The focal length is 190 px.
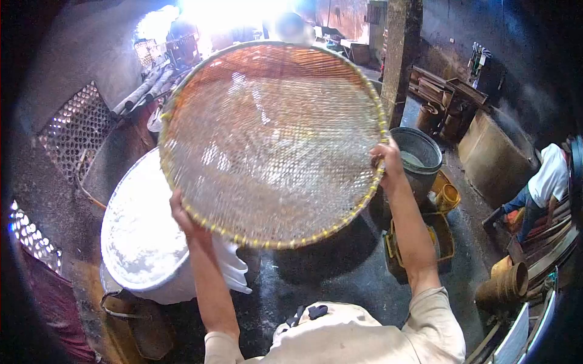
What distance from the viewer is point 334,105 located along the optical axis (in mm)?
470

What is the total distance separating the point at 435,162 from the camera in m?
1.13

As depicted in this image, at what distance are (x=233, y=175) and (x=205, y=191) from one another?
0.257 ft

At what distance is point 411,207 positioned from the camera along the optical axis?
334 mm

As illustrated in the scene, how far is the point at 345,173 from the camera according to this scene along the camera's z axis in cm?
41.7

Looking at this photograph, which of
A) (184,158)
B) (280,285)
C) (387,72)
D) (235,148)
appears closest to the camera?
(184,158)

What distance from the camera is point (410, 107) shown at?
9.138 ft

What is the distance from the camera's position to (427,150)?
3.731ft

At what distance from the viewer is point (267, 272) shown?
52.84 inches

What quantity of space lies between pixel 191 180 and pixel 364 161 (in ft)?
1.30

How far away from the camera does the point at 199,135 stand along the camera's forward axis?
433 millimetres

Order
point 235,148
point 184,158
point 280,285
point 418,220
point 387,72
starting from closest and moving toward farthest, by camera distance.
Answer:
1. point 418,220
2. point 184,158
3. point 235,148
4. point 387,72
5. point 280,285

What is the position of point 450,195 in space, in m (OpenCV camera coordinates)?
(1.263, 0.092, 1.174)

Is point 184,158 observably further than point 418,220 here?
Yes

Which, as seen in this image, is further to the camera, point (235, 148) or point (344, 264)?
point (344, 264)

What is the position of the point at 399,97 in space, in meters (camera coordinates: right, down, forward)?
(0.672, -0.568, 1.008)

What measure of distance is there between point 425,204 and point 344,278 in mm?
881

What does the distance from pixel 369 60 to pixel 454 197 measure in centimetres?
508.2

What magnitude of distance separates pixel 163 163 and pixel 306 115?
383 millimetres

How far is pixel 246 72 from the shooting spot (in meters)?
0.47

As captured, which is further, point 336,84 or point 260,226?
point 336,84

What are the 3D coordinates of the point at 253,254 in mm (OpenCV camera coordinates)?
(-355, 560, 1395)

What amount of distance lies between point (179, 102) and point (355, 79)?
484 millimetres
